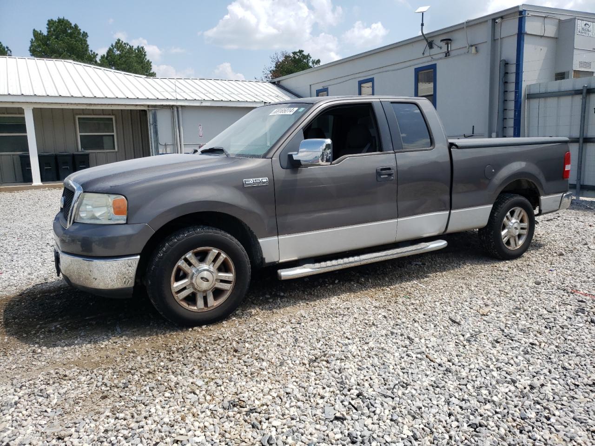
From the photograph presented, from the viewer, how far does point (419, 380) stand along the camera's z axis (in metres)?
3.17

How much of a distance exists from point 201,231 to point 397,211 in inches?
82.2

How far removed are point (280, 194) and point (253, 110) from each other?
191cm

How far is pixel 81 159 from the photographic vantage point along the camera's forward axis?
60.2ft

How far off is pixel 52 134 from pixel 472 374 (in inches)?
772

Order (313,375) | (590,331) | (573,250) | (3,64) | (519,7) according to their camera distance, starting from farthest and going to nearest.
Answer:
(3,64)
(519,7)
(573,250)
(590,331)
(313,375)

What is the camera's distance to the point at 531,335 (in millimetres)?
3826

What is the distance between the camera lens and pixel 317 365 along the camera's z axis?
3402 mm

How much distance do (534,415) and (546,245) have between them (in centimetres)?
448

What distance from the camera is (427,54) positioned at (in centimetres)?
1430

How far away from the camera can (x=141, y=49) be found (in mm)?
59219

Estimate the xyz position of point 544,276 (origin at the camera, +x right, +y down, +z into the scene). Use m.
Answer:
(2.74, 0.59, 5.31)

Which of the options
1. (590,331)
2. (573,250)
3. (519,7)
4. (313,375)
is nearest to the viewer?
(313,375)

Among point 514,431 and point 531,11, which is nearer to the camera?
point 514,431

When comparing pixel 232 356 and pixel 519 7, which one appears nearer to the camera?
pixel 232 356

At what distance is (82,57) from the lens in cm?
5100

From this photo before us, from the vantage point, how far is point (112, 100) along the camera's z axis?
17078mm

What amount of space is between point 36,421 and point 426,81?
14.1 metres

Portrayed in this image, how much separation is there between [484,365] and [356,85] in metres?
15.4

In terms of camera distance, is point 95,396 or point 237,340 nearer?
point 95,396

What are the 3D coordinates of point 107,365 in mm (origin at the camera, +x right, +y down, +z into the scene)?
(-1370, 1029, 3445)

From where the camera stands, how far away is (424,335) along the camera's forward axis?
3.87 meters

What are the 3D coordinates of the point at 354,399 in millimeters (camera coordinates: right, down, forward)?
(356, 1096, 2965)
